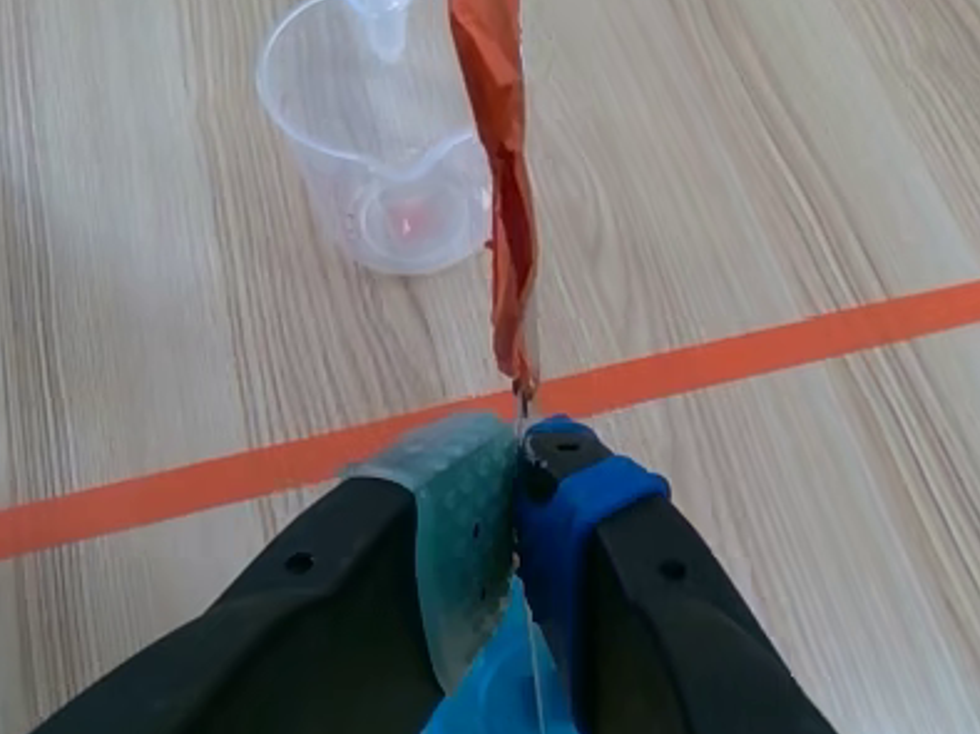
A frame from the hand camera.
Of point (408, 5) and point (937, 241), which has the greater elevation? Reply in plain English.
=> Of point (408, 5) and point (937, 241), point (408, 5) is higher.
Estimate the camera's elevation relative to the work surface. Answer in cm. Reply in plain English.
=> The camera is 35 cm above the work surface.
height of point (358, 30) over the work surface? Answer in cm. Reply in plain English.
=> Relative to the work surface, the height of point (358, 30) is 7 cm.
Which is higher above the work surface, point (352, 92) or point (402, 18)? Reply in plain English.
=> Of point (352, 92) and point (402, 18), point (402, 18) is higher.
